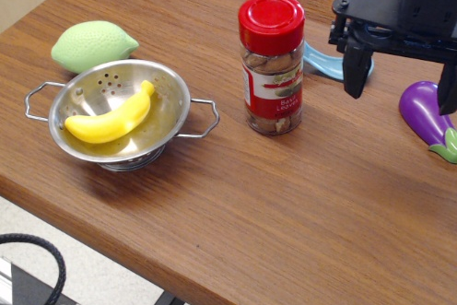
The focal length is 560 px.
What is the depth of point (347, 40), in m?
0.316
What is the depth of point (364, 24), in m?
0.319
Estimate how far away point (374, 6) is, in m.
0.312
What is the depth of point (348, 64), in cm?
32.8
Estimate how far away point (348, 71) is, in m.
0.332
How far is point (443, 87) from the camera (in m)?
0.353
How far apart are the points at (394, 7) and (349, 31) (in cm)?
2.8
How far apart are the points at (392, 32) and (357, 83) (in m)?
0.038
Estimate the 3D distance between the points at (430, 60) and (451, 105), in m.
0.035
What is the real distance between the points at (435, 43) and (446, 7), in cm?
4.0
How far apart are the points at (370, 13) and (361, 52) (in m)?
0.023
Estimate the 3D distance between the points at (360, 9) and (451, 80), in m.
0.075
